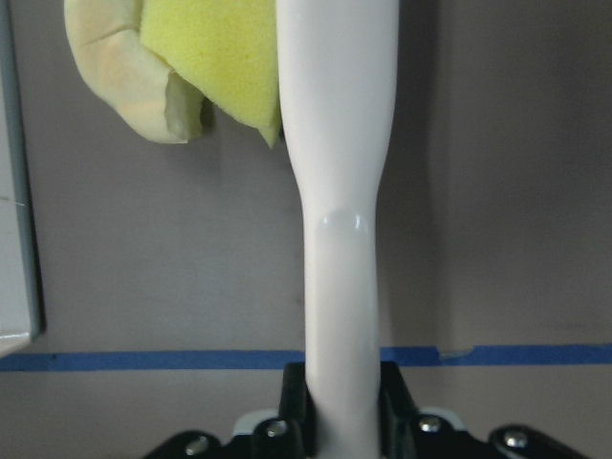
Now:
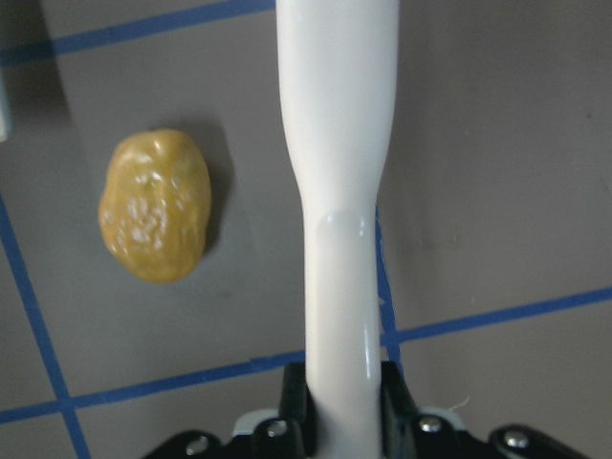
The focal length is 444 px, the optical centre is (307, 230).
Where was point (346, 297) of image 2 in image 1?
moved
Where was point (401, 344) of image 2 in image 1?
out of view
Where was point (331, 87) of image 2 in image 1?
moved
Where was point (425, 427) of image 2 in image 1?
on the gripper
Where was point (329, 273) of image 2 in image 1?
moved
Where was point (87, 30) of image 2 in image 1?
[27, 349]
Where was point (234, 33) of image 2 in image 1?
[188, 385]
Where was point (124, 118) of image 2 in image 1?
[55, 444]
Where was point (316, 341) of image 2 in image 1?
moved
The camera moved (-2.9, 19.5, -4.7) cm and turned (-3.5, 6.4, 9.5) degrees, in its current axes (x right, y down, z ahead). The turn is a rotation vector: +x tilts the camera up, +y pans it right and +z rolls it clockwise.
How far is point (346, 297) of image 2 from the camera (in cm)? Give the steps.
In image 1: it moved, so can't triangulate
Estimated depth ≈ 14.4 cm
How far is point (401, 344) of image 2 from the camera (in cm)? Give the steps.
In image 1: out of view, so can't triangulate
Estimated depth ≈ 31.7 cm
